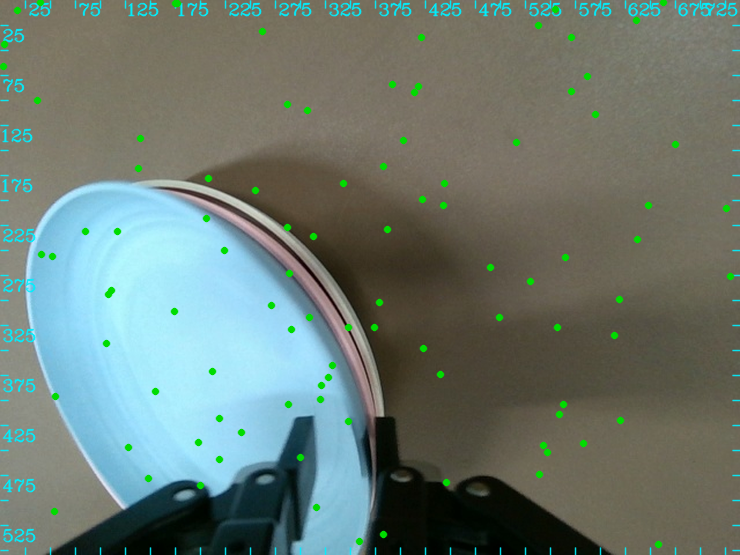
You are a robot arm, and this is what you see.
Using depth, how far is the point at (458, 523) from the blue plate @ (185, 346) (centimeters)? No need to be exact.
16 centimetres
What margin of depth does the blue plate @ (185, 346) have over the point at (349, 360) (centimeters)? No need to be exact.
5 centimetres
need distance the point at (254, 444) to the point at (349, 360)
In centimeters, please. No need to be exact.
9 centimetres
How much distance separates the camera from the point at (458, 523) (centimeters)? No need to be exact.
11 centimetres
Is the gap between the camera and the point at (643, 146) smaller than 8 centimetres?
nope
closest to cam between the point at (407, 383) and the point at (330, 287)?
the point at (330, 287)
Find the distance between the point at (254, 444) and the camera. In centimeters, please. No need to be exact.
22 centimetres
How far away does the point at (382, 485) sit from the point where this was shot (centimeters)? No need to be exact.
11 centimetres
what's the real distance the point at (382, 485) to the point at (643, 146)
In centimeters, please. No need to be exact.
13 centimetres
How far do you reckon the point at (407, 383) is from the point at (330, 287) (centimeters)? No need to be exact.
6 centimetres
